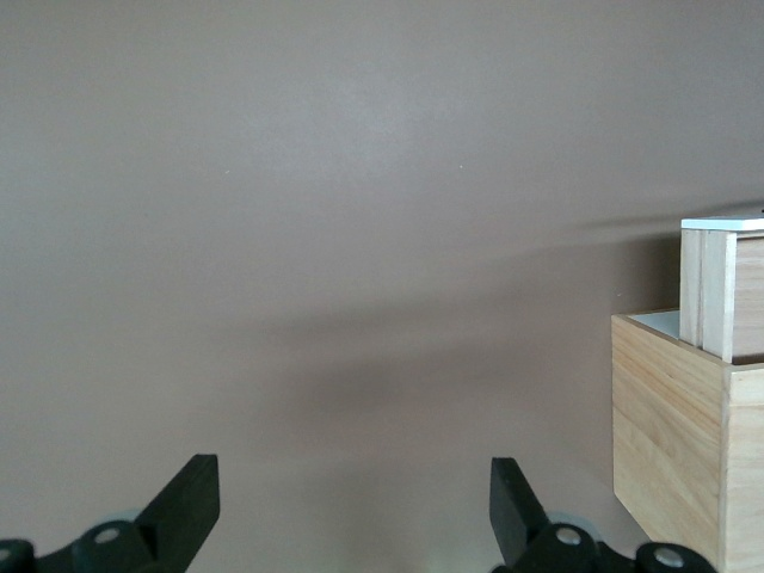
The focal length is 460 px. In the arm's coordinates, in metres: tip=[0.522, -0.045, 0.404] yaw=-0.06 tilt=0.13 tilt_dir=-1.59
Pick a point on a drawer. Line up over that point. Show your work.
Drawer: at (716, 288)
Going straight down, the gripper lands at: (375, 271)
Gap right in the picture ≈ 0.316 m
Gap up in the picture ≈ 0.002 m
Picture right, in the arm's axes = (cos(yaw), sin(yaw)) = (cos(-0.06), sin(-0.06)) = (0.998, -0.060)
Picture up, in the arm's axes = (-sin(yaw), cos(yaw)) = (0.060, 0.998)
Move = gap right * picture right + gap up * picture up = 0.316 * (0.998, -0.060) + 0.002 * (0.060, 0.998) = (0.315, -0.017) m
Target = tip + move = (0.522, -0.045) + (0.315, -0.017) = (0.837, -0.062) m
Distance to move = sqrt(0.315^2 + (-0.017)^2) = 0.315 m
Lined up before the move (within 0.02 m)? 0.315 >= 0.02, so no
